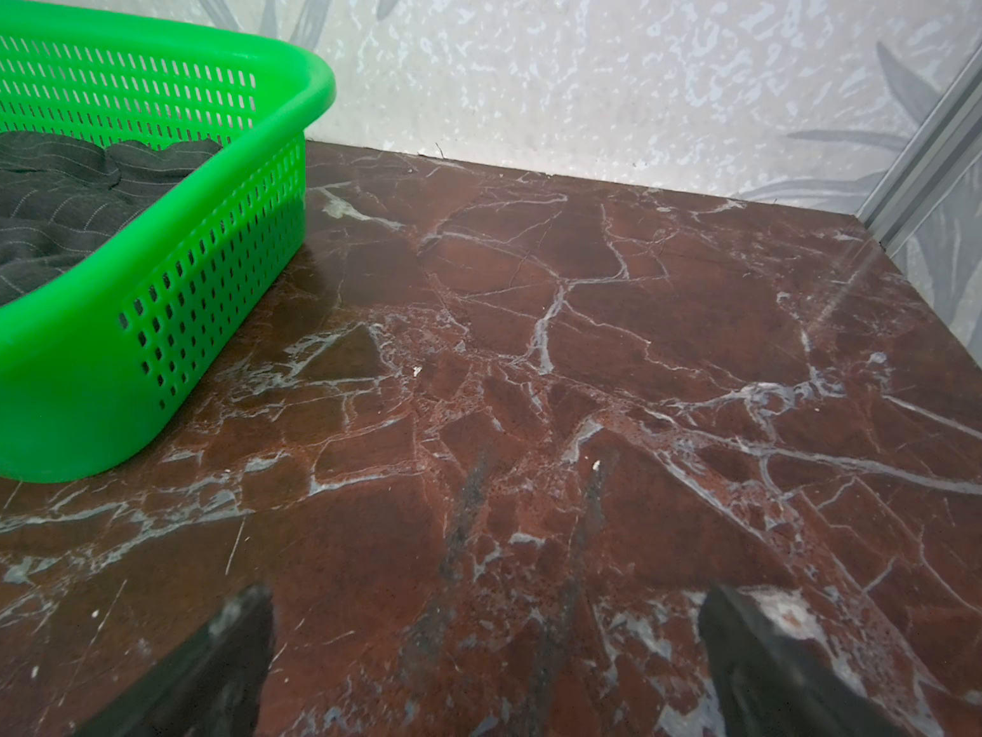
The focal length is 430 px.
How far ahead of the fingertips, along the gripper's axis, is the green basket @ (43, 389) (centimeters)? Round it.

6 centimeters

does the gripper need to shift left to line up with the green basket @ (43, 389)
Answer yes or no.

yes

